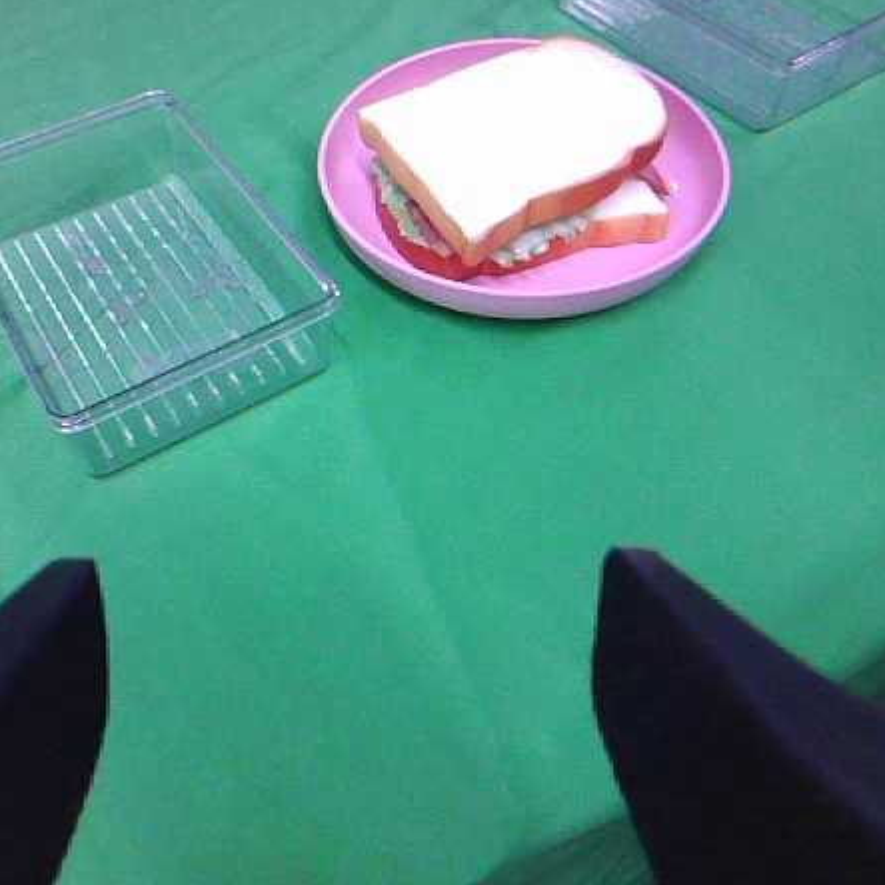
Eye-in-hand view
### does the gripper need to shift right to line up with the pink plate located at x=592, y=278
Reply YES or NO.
YES

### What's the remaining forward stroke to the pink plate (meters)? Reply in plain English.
The along-axis distance from the fingertips to the pink plate works out to 0.369 meters.

